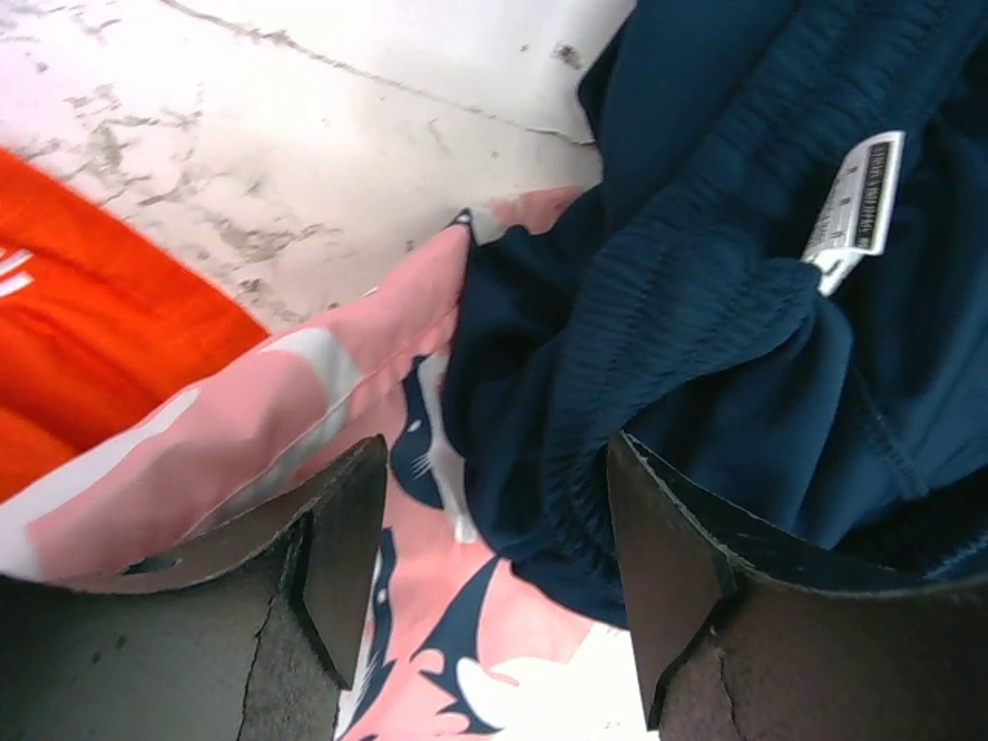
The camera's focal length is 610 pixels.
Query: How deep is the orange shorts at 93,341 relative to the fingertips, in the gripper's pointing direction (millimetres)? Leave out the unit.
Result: 75
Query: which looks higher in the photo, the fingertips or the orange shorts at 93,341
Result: the orange shorts at 93,341
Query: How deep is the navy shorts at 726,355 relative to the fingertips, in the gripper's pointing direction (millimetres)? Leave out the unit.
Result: 14
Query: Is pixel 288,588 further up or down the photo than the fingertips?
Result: down
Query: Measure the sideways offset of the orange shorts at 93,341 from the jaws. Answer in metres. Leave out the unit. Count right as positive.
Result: -0.155
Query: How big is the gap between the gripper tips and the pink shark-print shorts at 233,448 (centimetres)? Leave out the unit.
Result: 6.2
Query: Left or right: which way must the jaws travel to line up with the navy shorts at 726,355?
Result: right
